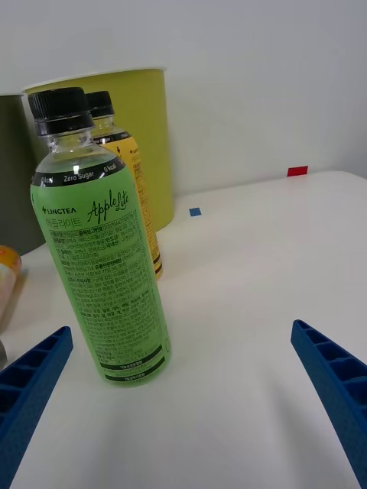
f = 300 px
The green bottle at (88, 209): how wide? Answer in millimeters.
That'd be about 58 mm.
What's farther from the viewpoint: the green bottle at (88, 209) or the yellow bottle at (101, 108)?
The more distant is the yellow bottle.
